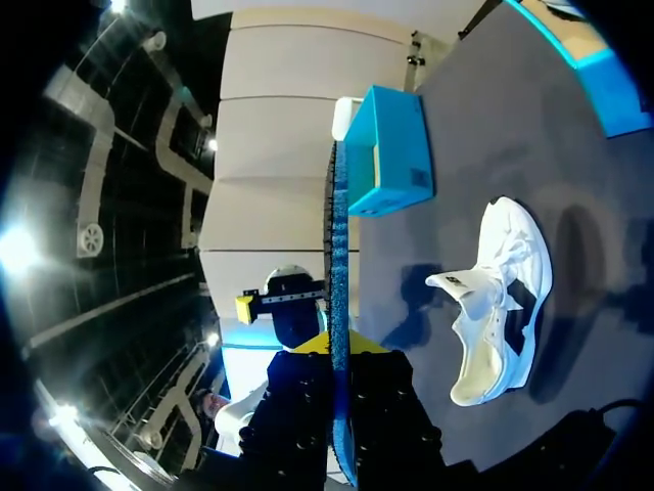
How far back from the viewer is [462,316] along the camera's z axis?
0.233 m

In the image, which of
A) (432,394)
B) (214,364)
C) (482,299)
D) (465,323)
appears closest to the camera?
(482,299)

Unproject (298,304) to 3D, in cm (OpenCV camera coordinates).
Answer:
(-5.8, 7.2, 28.7)

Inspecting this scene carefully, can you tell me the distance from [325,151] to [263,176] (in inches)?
24.65

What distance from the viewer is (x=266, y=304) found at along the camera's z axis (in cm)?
26.9

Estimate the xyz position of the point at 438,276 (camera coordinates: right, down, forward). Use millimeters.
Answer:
(100, 25, 204)

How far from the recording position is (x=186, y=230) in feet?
14.200

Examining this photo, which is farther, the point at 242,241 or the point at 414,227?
the point at 242,241

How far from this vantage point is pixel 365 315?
939 mm

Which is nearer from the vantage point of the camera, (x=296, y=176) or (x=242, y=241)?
(x=242, y=241)

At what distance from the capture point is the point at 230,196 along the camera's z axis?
1706mm

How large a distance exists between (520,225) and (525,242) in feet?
0.079

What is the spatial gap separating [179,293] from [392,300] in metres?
5.340

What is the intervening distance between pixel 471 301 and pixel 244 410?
57.6 centimetres

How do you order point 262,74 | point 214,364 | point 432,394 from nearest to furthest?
point 432,394 < point 262,74 < point 214,364

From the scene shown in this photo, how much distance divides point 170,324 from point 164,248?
173.8 cm

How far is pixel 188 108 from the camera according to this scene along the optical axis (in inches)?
126.80

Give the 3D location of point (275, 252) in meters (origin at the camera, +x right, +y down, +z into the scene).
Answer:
(-0.521, 0.003, 1.655)

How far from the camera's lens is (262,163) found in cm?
178.9

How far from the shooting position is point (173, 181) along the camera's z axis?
3663 mm

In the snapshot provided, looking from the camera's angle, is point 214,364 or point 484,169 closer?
point 484,169

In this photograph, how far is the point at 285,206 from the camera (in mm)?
1777

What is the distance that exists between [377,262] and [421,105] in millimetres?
563
